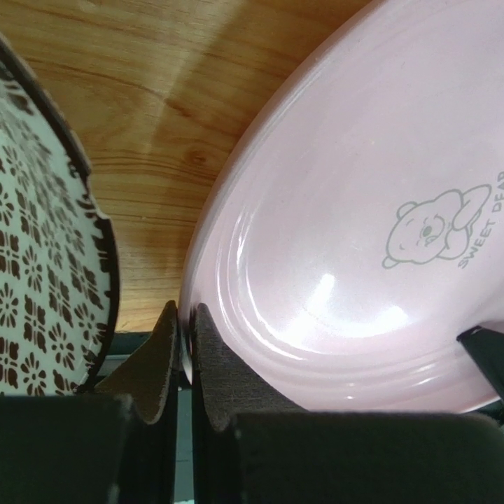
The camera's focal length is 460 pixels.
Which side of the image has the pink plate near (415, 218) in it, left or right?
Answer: Right.
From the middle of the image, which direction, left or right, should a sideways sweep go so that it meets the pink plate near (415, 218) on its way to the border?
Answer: Right.
